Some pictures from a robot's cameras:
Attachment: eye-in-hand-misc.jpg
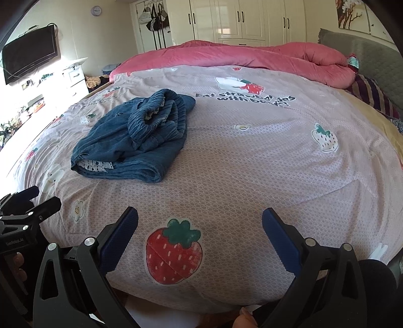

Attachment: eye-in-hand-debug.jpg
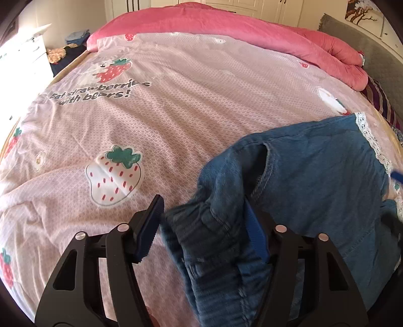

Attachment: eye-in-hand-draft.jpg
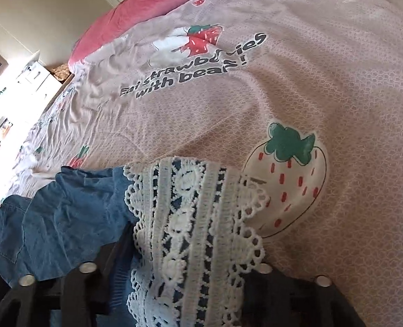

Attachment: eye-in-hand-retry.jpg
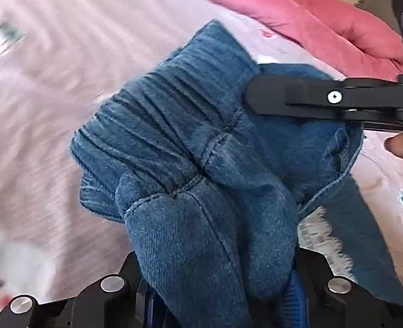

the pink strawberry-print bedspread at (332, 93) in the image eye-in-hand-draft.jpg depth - 12 cm.
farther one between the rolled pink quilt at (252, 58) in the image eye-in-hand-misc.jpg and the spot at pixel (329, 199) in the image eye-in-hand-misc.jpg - The rolled pink quilt at (252, 58) in the image eye-in-hand-misc.jpg.
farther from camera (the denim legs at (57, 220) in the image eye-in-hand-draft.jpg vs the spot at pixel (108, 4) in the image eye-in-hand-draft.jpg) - The spot at pixel (108, 4) in the image eye-in-hand-draft.jpg.
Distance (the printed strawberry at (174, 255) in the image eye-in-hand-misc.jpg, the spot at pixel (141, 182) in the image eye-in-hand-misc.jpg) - 9 cm.
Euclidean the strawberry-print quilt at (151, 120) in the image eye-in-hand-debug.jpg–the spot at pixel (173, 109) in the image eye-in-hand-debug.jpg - 3 cm.
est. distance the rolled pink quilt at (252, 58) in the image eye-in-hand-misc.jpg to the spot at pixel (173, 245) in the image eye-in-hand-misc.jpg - 77 cm.
